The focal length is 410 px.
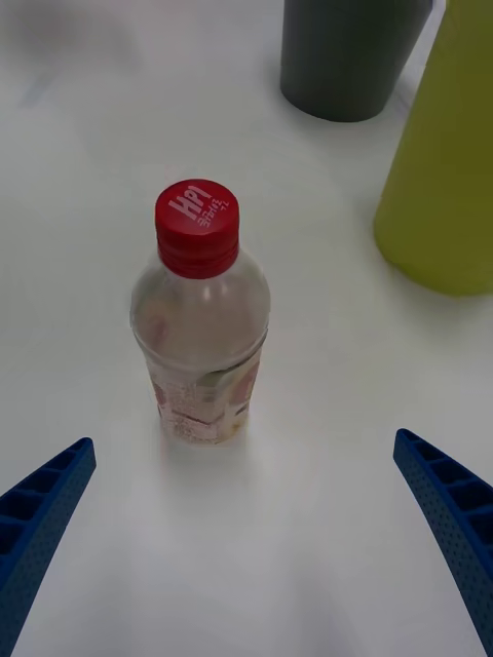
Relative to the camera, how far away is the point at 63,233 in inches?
15.21

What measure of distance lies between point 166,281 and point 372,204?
0.37m

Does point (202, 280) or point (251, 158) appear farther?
point (251, 158)

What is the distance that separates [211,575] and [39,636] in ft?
0.33

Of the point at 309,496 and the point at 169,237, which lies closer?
the point at 169,237

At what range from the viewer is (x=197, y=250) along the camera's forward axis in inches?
5.56

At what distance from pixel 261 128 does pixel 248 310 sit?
424mm

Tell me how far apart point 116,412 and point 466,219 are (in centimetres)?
31.4

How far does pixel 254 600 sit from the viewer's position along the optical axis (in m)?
0.25

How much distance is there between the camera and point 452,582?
270mm

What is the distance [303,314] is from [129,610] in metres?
0.26

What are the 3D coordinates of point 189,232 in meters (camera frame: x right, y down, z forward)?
(-0.018, -0.033, 0.136)

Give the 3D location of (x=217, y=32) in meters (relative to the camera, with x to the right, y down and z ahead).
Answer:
(-0.040, -0.479, 0.637)

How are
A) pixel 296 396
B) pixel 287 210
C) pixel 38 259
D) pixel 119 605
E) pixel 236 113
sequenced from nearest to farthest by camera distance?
pixel 119 605 → pixel 296 396 → pixel 38 259 → pixel 287 210 → pixel 236 113

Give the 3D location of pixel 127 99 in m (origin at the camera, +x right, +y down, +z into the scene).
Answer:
(-0.147, -0.300, 0.515)

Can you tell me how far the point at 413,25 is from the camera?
447 millimetres

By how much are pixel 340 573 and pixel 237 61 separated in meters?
0.66

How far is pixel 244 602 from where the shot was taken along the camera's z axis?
24.8 centimetres

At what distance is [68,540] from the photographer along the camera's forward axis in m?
0.25

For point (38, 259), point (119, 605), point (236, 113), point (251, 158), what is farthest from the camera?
point (236, 113)

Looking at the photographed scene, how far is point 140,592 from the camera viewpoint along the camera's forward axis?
0.24 meters

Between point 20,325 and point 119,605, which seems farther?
point 20,325

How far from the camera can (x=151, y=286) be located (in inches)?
6.65
